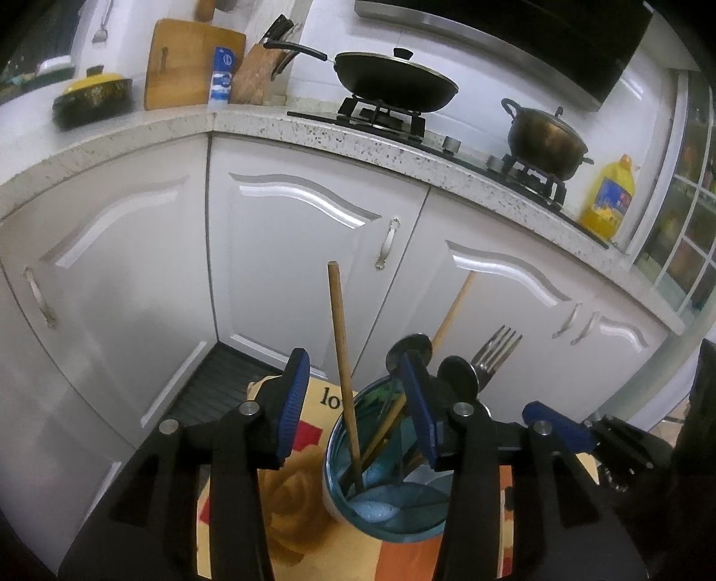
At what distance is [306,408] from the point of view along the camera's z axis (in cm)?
30.4

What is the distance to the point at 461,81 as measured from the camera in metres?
0.696

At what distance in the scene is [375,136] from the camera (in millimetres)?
426

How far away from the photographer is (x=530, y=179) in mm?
592

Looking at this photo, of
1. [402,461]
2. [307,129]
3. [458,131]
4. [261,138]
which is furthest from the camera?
[458,131]

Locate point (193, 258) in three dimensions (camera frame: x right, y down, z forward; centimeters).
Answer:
(-38.7, -8.4, 58.1)

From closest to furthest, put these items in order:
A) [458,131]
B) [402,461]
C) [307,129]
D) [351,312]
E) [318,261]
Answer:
[402,461], [307,129], [318,261], [351,312], [458,131]

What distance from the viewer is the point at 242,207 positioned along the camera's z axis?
536mm

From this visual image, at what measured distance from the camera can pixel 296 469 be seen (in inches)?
9.53

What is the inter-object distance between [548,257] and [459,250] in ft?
0.606

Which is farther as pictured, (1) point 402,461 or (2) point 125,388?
(2) point 125,388

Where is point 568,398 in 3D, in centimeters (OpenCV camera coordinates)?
(67.8, 33.6, 62.7)

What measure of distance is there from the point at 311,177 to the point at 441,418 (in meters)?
0.474

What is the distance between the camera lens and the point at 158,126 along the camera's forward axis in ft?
0.949

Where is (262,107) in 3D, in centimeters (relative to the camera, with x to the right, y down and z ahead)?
(-26.7, -54.3, 64.0)

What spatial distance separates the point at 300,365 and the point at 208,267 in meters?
0.674

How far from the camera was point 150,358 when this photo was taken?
19.91 inches

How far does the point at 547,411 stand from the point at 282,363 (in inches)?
30.30

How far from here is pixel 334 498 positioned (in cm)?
13.6

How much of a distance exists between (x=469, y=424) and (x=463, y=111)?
102.9cm

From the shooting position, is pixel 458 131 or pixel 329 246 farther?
pixel 458 131

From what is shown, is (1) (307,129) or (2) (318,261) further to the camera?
(2) (318,261)

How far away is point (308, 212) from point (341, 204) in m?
0.068
